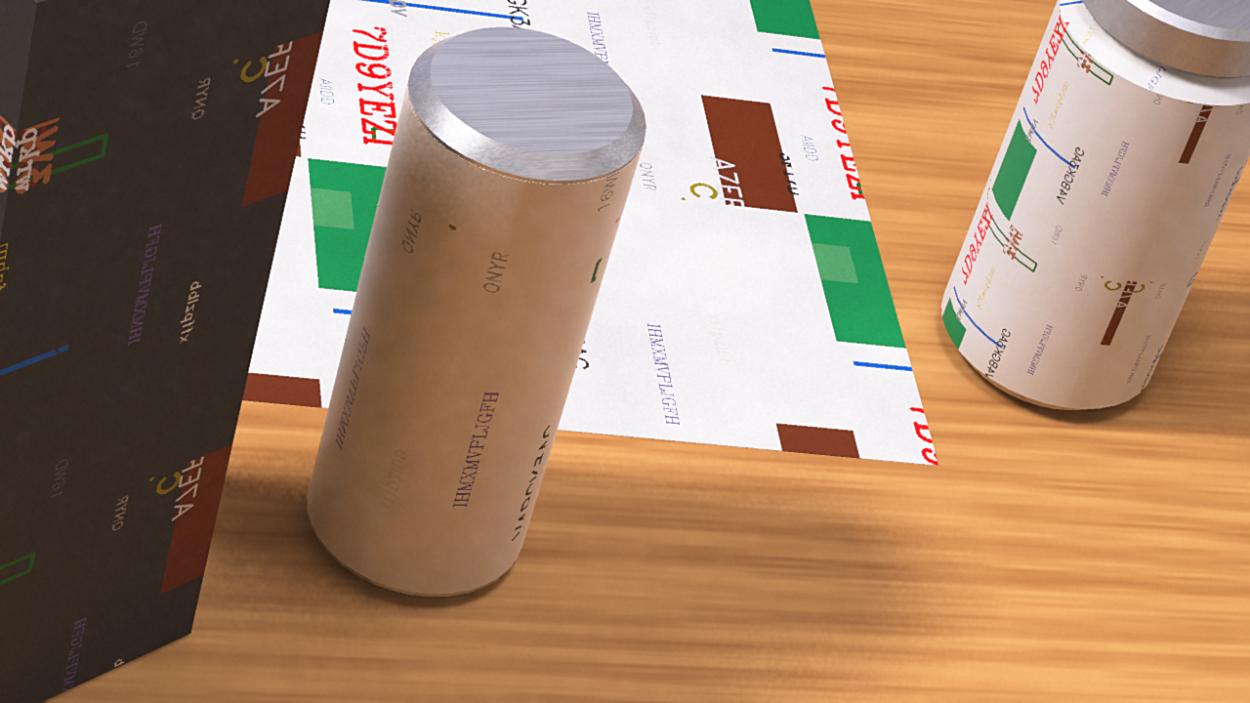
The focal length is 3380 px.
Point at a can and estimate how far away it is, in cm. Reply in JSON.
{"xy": [472, 308], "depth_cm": 73.8}
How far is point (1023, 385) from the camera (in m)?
0.900
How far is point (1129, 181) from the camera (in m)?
0.855
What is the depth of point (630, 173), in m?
0.733
